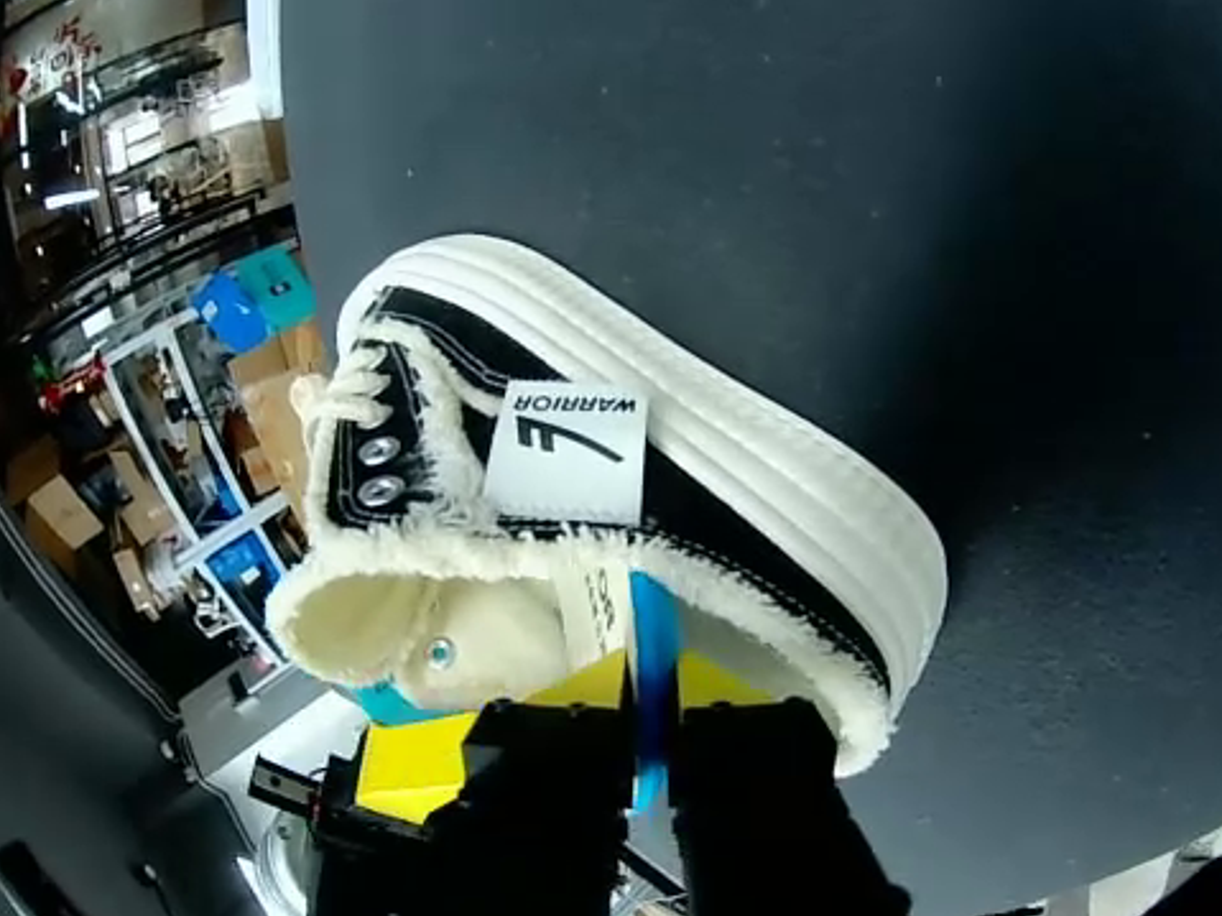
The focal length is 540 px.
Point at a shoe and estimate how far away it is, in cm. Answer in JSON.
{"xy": [802, 567], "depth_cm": 10.5}
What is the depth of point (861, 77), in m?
0.082
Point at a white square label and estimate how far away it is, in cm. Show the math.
Position in the image: (570, 440)
Edge pixels: (493, 446), (643, 456)
Apparent size = √((643 - 493)² + (456 - 446)²) = 150 px
Physical size ≈ 3.4 cm
Distance from the camera = focal length · physical size / apparent size = 540 · 3.4 / 150 = 12.2 cm
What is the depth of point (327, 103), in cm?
24.7
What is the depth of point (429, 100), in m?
0.177
